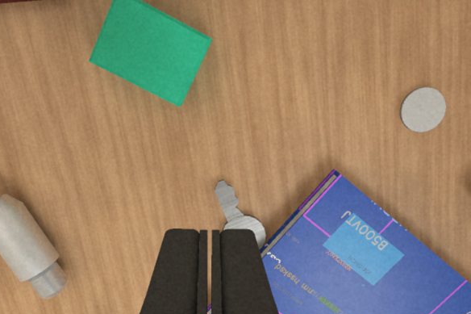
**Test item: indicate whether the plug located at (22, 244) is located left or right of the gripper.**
left

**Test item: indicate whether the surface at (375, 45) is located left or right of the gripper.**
right

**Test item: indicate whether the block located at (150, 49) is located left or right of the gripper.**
left

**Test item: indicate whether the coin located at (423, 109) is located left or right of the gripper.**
right

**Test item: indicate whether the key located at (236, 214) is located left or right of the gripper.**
right

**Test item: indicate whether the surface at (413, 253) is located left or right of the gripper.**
right

